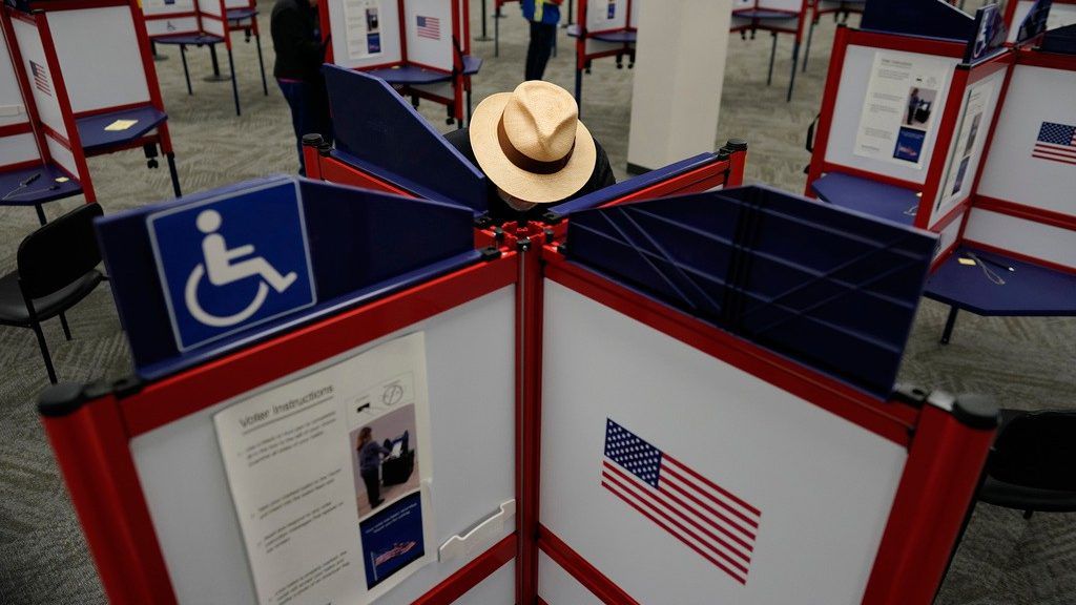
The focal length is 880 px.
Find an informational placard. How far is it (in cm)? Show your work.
Pixel: (967, 146)
Opposite edges: (939, 217), (988, 79)
Apparent size = sqrt((988 - 939)**2 + (217 - 79)**2) = 146 px
Actual size ~ 38.0 cm
Depth = focal length * actual size / apparent size = 880 * 38.0 / 146 = 229.0 cm
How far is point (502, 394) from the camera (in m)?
1.38
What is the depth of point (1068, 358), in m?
3.09
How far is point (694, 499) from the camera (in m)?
1.26
